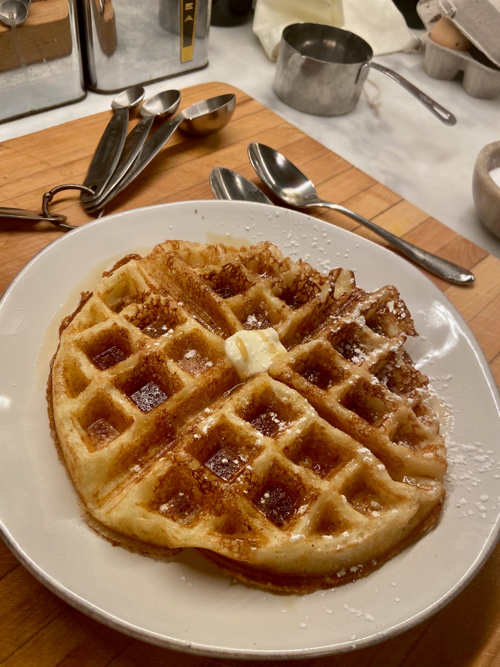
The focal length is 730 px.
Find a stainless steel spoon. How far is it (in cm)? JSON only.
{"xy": [308, 197], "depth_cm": 48.7}
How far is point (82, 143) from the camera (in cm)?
50.0
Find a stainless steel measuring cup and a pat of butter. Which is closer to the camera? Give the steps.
Stainless steel measuring cup: at (331, 71), depth ≈ 55.5 cm
Pat of butter: at (253, 351), depth ≈ 36.8 cm
Comparison: 36.8 < 55.5
Answer: pat of butter
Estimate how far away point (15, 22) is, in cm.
47.0
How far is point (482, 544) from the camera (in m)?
0.33
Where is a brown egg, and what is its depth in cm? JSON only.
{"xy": [449, 35], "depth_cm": 63.3}
